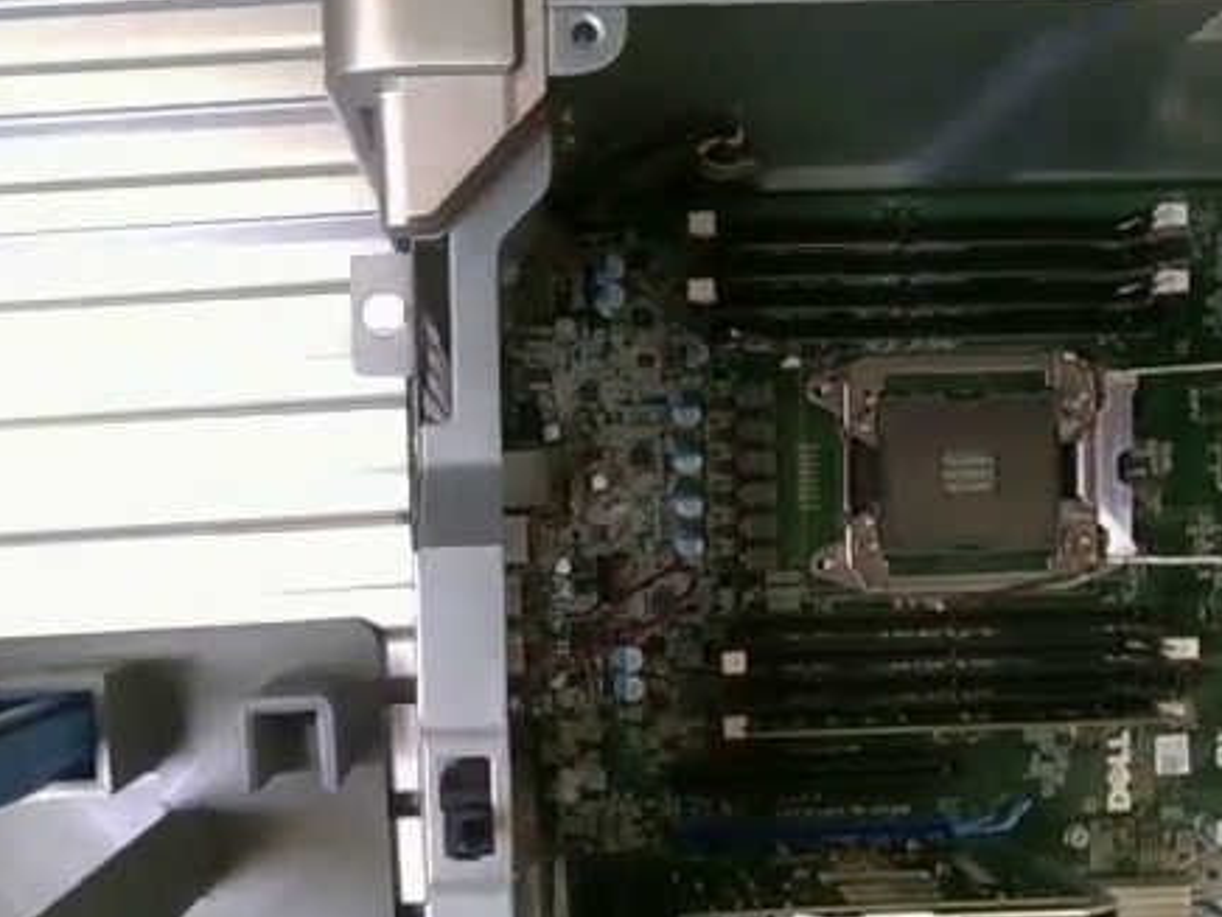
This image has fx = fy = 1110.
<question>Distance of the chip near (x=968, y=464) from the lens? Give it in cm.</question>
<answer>It's about 35.5 cm away.</answer>
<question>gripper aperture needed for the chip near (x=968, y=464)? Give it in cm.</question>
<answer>Somewhere near 5.8 cm.</answer>
